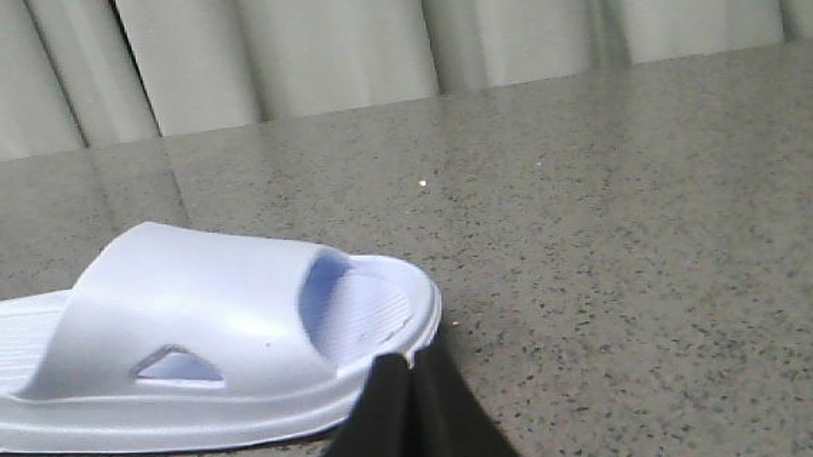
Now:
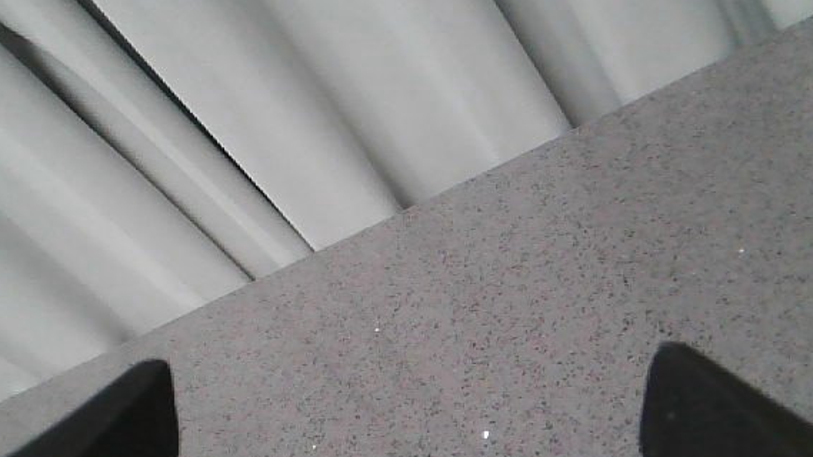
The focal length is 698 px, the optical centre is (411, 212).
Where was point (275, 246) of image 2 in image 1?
[125, 118]
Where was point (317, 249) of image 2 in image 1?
[166, 134]
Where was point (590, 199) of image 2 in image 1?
[433, 129]
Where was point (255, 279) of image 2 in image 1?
[89, 146]
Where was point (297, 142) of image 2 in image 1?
[186, 13]
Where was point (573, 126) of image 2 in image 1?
[442, 94]
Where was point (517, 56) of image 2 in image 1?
[413, 7]
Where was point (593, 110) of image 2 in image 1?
[464, 86]
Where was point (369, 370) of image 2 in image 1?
[169, 204]
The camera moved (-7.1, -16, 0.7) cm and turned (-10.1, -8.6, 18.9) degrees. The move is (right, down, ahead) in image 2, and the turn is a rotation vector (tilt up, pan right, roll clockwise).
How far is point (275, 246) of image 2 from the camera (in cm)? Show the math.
Match in image 1: (125, 118)
Lens distortion: small
Without the rotation = (125, 118) rotated by (10.1, 8.6, -18.9) degrees = (199, 79)
Parallax in y = 79 − 246 = -167 px
Pixels from centre = 79 − 212 = -133 px
Depth = (focal length × move down − pixels from centre × move ahead) / parallax = (698 × (-16) − (-133) × 0.7) / (-167) = (-11168 − (-93.1)) / (-167) = -11074.9 / (-167) = 66.3 cm
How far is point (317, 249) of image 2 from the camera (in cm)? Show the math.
Match in image 1: (166, 134)
Lens distortion: small
Without the rotation = (166, 134) rotated by (10.1, 8.6, -18.9) degrees = (241, 80)
Parallax in y = 80 − 249 = -169 px
Pixels from centre = 80 − 212 = -132 px
Depth = (focal length × move down − pixels from centre × move ahead) / parallax = (698 × (-16) − (-132) × 0.7) / (-169) = (-11168 − (-92.4)) / (-169) = -11075.6 / (-169) = 65.5 cm
